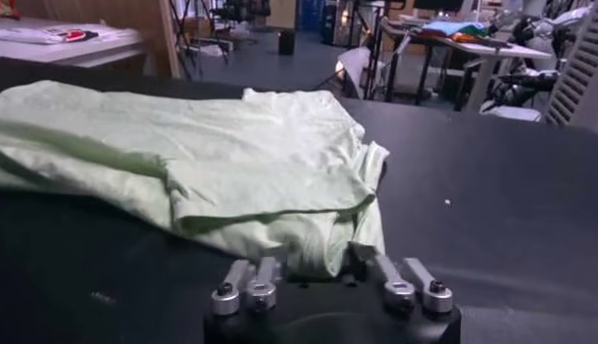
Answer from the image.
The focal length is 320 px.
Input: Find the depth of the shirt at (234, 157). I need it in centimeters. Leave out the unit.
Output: 36.8
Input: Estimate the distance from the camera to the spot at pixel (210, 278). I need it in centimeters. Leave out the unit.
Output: 23.1
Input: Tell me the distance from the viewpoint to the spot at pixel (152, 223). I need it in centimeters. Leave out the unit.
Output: 27.0
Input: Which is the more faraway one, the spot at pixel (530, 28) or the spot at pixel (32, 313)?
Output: spot at pixel (530, 28)
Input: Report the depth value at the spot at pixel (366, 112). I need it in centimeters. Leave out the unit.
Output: 54.7
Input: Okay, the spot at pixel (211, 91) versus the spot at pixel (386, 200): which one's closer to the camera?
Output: spot at pixel (386, 200)
